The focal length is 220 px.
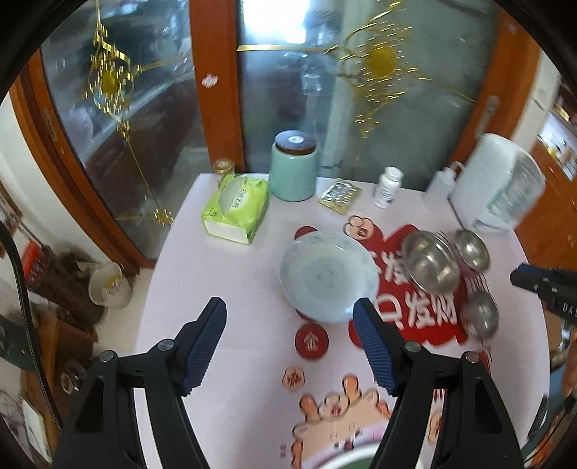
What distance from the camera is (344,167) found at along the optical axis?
0.577m

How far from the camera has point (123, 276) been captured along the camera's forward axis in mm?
1018

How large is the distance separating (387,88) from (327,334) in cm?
52.1

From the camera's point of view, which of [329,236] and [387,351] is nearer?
[387,351]

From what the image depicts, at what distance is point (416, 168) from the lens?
1.833 ft

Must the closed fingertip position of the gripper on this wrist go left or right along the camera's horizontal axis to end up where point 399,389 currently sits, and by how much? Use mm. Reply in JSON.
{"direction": "right", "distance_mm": 39}

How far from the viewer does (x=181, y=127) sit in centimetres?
49.5

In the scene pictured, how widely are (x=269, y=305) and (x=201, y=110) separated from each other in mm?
443

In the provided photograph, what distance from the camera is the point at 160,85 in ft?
1.241

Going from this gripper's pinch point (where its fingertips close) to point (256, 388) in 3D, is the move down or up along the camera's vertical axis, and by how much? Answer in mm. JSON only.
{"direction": "down", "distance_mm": 187}

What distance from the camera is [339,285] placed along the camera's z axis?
391mm

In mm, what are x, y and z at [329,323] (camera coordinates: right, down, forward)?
(72, 133, 353)

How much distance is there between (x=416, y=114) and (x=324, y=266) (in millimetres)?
446

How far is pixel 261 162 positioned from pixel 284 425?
1.928ft

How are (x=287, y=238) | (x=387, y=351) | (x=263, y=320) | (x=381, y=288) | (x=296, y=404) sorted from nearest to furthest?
1. (x=387, y=351)
2. (x=296, y=404)
3. (x=263, y=320)
4. (x=381, y=288)
5. (x=287, y=238)

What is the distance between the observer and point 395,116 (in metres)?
0.430

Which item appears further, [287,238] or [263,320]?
[287,238]

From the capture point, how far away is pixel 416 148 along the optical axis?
1.647 feet

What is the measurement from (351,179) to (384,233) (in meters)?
0.221

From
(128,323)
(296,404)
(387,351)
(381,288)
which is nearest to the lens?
(387,351)

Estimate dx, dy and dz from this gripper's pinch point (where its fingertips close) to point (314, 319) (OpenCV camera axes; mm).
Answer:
(44, 84, 207)

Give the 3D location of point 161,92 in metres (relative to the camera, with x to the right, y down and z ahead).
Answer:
(-0.318, -0.387, 0.395)

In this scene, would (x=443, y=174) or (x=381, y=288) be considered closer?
(x=381, y=288)

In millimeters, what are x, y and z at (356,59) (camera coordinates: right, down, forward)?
(144, -381, 321)

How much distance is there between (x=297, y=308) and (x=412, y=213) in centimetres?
39.7

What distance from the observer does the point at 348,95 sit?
399mm

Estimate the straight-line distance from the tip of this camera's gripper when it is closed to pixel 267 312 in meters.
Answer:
0.246
